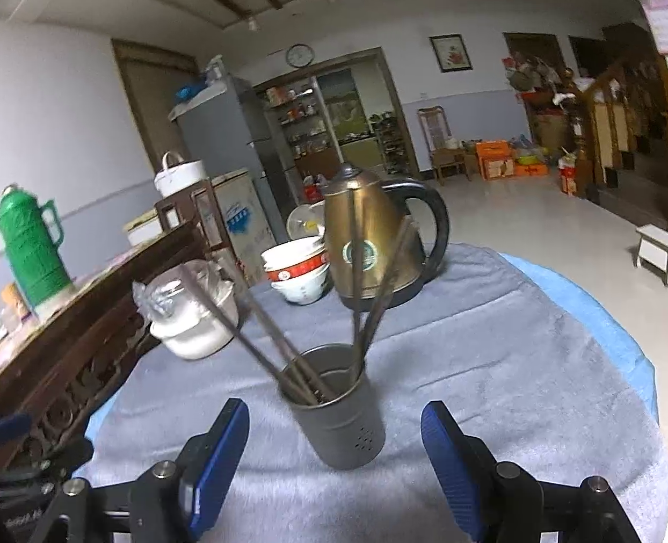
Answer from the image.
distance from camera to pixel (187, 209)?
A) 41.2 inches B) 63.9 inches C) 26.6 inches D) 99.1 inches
B
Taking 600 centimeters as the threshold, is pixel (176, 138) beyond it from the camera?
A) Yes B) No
B
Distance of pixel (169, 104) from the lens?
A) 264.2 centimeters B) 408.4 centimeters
A
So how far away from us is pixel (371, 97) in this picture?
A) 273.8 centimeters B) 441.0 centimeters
B
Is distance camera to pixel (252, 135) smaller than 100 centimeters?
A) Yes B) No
B
